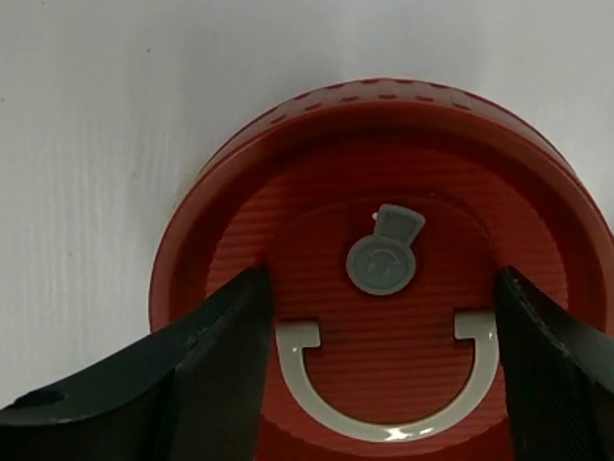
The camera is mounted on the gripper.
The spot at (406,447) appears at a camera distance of 16.5 centimeters.
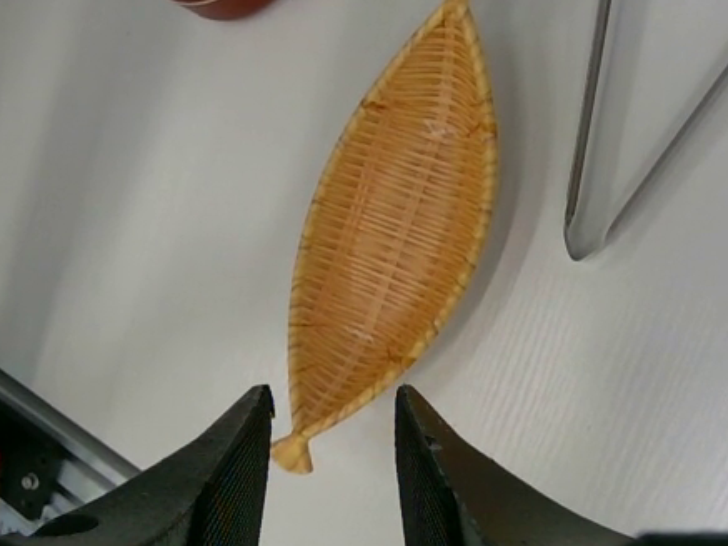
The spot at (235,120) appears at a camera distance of 45.4 centimeters.
